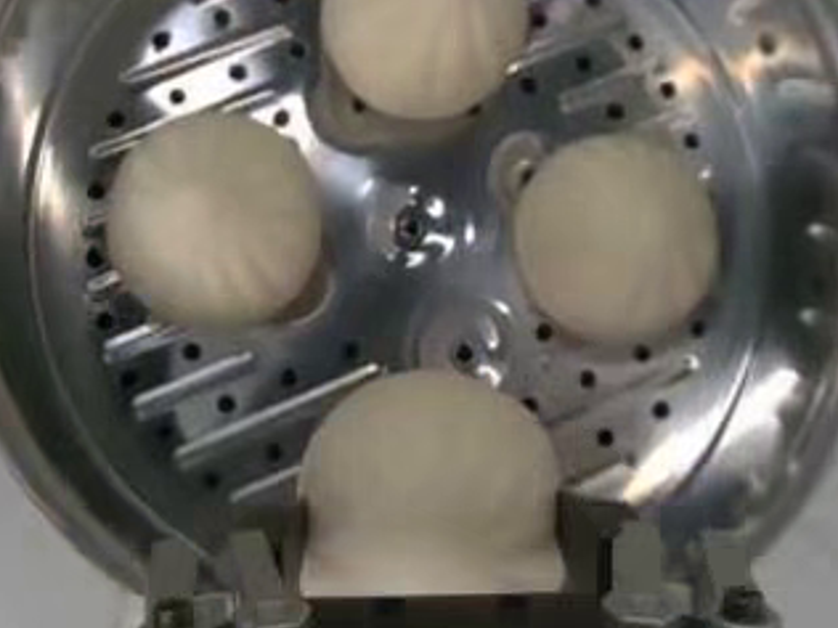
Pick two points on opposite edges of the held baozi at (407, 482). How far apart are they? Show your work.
Real size ≈ 7.0 cm
Endpoints: (300, 482), (558, 482)
Size in the image = 558 - 300 = 258 px
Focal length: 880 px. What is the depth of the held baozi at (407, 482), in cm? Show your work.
Distance from the camera = focal length * real size / size in the image = 880 * 7.0 / 258 = 23.9 cm
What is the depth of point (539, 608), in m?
0.172
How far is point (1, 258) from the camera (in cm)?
28.3
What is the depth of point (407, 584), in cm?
23.0
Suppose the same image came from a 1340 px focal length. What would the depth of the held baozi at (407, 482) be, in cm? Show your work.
Distance from the camera = focal length * real size / size in the image = 1340 * 7.0 / 258 = 36.4 cm
